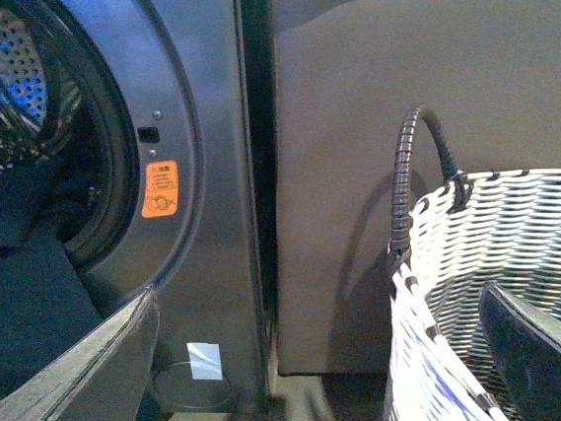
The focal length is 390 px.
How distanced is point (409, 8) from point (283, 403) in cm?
54.8

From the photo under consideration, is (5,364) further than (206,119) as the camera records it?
Yes

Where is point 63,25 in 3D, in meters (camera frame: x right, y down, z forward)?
(-0.178, -0.152, 0.316)

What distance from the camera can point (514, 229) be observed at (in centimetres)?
40.9

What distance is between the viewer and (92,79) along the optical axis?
0.341 m

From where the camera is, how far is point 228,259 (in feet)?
1.405

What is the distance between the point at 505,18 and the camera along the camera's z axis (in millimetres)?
315

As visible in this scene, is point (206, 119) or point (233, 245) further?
point (233, 245)

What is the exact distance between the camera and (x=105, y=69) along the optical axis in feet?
1.099

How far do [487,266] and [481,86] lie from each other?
0.666ft

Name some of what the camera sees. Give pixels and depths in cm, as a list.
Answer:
- white woven basket (515, 252): 42.9 cm

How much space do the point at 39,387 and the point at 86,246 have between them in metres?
0.416

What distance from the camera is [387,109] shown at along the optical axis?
35.7 centimetres

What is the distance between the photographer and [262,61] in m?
0.362

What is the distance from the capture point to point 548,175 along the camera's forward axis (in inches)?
14.93

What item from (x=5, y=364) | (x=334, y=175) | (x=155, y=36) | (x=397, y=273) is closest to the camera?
(x=397, y=273)

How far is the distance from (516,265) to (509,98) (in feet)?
0.644

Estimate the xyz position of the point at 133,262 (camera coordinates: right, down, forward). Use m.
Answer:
(-0.166, 0.059, 0.442)
